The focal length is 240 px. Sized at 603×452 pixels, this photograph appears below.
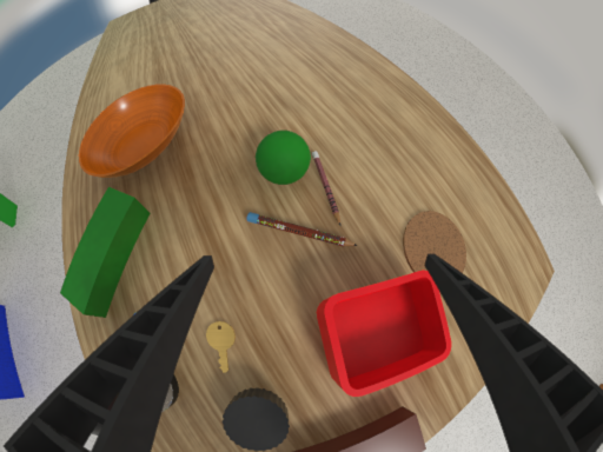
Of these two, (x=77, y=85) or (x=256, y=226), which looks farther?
(x=77, y=85)

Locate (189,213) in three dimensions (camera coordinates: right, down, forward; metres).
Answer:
(-0.120, -0.013, 0.237)

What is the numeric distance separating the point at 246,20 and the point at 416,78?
162.8 cm

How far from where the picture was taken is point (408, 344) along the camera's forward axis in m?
0.200

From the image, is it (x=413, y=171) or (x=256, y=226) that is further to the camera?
(x=413, y=171)

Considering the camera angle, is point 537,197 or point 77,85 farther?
point 77,85

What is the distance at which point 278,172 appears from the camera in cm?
21.9

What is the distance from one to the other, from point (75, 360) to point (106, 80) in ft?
3.643

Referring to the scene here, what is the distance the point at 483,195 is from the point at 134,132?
523mm

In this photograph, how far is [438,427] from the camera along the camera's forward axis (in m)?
0.165

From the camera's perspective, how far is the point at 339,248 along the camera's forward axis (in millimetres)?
236

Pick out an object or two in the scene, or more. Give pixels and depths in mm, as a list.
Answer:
- ball (283, 157): 212 mm
- pencil (298, 230): 231 mm
- key (222, 340): 190 mm
- tray (384, 332): 204 mm
- cap (256, 419): 146 mm
- coaster (432, 239): 245 mm

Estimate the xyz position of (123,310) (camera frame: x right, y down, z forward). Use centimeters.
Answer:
(-18.4, 8.7, 19.0)

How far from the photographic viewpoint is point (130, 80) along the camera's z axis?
332mm

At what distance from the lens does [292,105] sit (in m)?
0.313

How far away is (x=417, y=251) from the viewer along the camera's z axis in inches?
9.37

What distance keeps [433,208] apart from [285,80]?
0.293 metres

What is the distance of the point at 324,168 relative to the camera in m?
0.272
